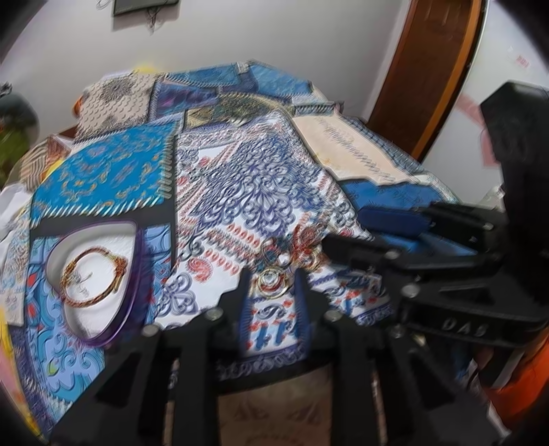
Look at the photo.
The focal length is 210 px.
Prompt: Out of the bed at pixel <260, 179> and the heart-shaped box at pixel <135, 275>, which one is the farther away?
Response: the bed

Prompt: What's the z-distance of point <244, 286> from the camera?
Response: 0.101 m

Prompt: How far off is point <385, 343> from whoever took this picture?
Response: 0.061 m

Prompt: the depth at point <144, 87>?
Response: 0.408 m

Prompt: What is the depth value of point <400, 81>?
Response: 1.363 m

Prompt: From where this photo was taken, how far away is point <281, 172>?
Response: 0.184 m

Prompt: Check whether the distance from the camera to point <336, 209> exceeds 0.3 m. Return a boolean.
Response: false

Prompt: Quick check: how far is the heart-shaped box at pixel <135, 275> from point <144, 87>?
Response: 0.563 m

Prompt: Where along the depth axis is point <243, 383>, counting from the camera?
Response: 0.073 m

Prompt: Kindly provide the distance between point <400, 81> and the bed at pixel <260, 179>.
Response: 2.094 m

